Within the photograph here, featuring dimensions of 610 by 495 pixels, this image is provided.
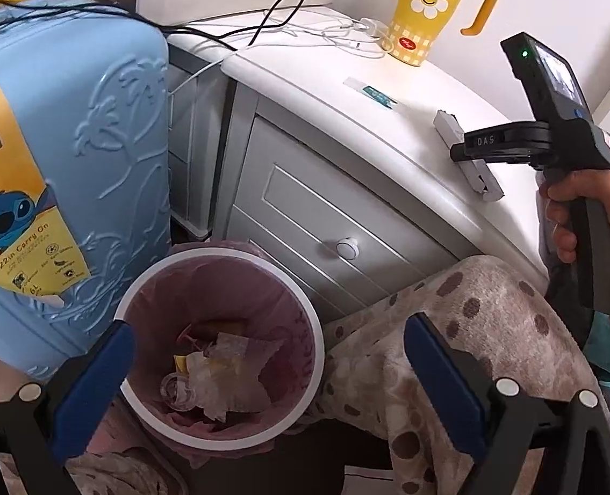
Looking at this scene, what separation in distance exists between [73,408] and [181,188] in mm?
577

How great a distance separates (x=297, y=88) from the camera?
31.2 cm

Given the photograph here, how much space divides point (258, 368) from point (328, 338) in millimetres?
116

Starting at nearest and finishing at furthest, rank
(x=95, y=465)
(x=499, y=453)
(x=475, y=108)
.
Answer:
(x=499, y=453)
(x=95, y=465)
(x=475, y=108)

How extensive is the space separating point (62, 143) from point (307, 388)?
1.192ft

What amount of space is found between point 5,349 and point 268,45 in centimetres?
49.7

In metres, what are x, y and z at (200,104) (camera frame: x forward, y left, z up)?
(0.424, 0.147, 0.204)

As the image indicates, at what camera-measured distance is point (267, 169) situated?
0.423m

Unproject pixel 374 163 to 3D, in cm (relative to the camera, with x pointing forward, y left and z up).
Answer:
(30.6, -6.8, 8.0)

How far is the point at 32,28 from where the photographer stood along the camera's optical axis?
166 millimetres

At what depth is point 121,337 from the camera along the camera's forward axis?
0.304 ft

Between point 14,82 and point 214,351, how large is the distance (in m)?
0.470

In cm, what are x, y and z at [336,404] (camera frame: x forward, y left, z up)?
(39.1, -4.4, -20.2)

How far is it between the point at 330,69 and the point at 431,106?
14.7cm

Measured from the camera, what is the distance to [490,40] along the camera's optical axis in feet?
1.617

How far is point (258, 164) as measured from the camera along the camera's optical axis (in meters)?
0.424

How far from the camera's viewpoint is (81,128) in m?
0.215

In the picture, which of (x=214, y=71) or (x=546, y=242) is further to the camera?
(x=214, y=71)

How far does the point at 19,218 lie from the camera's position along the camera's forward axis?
0.198 m

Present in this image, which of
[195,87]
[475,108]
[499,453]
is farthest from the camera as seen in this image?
[475,108]

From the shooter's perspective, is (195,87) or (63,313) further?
(195,87)

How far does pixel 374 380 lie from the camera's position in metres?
0.319

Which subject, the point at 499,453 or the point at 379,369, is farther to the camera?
the point at 379,369
